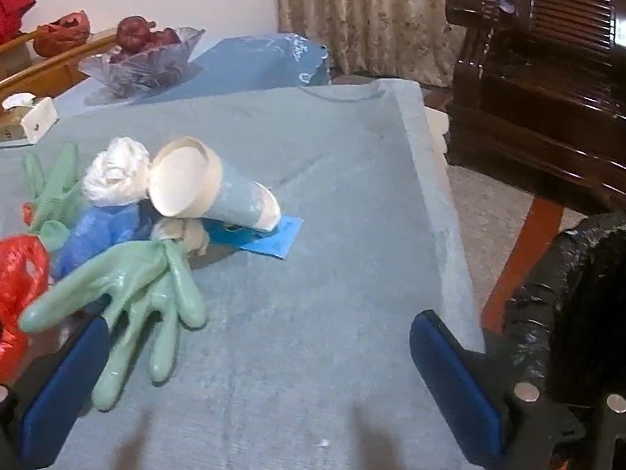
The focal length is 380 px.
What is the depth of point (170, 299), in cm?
21.0
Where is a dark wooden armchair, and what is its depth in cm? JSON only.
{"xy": [564, 82], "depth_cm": 90.5}
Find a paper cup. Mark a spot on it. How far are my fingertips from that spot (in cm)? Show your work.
Where the fingertips would meet: pixel (262, 310), depth ≈ 12.9 cm
Paper cup: pixel (193, 184), depth ≈ 22.3 cm
Ahead = object depth - fingertip depth = 22.3 - 12.9 = 9.4 cm
Right of the fingertips ≈ -4.1 cm
Down from the fingertips ≈ -5.0 cm
Total distance = √(ahead² + right² + down²) = √(9.4² + (-4.1)² + (-5.0)²) = 11.4 cm
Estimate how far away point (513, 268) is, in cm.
79.5
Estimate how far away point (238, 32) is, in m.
2.220
